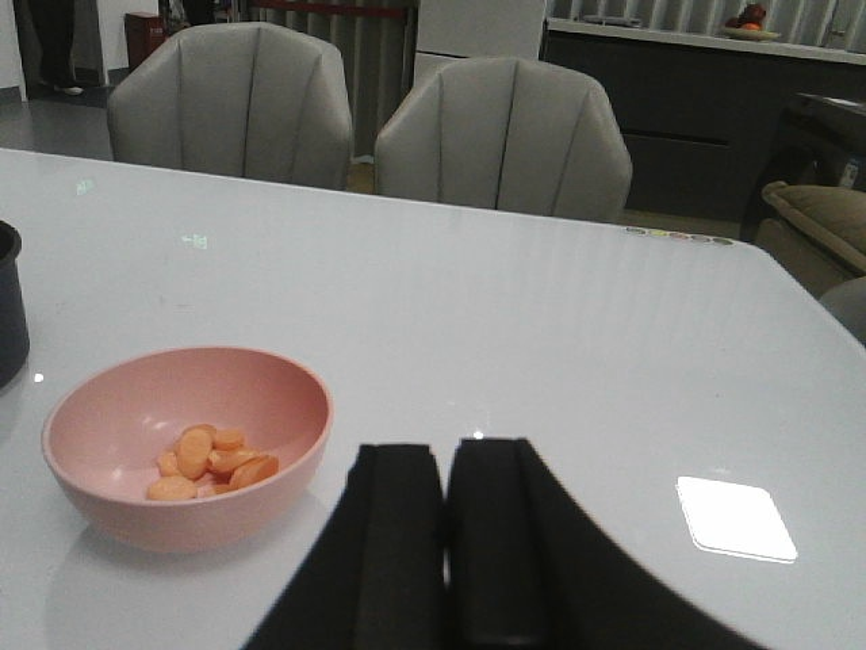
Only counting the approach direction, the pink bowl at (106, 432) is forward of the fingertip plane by 204 millimeters.
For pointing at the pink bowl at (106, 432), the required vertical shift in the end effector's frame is down.
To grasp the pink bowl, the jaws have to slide left.
